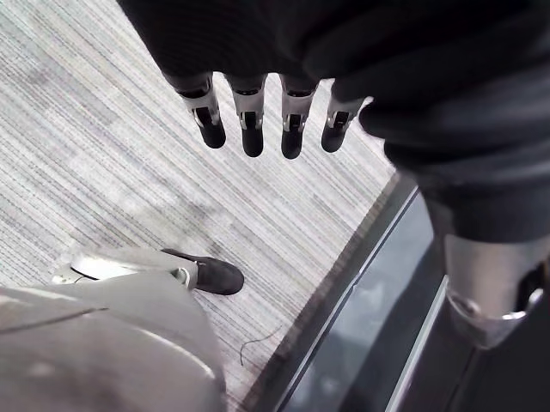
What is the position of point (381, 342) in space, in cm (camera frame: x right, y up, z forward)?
(19.4, -25.0, 51.2)

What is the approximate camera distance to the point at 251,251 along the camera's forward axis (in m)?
0.591

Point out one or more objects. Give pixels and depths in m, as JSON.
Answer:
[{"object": "floor", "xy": [104, 154], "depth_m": 0.523}]

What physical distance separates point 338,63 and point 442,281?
0.639 metres

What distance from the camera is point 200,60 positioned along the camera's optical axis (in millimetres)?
80

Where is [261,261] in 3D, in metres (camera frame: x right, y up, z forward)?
(-0.048, -0.107, 0.595)

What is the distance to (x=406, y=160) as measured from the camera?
0.250 ft

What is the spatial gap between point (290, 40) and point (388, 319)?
565 millimetres

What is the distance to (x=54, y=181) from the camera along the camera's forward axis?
1.616 feet

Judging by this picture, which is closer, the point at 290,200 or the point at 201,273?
the point at 201,273

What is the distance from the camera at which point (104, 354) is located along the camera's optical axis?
0.118 meters

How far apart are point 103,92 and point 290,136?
0.560 metres

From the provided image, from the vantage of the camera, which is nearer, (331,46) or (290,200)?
(331,46)

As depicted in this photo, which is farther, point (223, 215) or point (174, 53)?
point (223, 215)

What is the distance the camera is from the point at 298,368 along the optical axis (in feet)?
1.497

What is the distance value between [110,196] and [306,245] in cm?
42.9

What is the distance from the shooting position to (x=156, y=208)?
54.1 centimetres

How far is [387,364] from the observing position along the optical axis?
0.509m
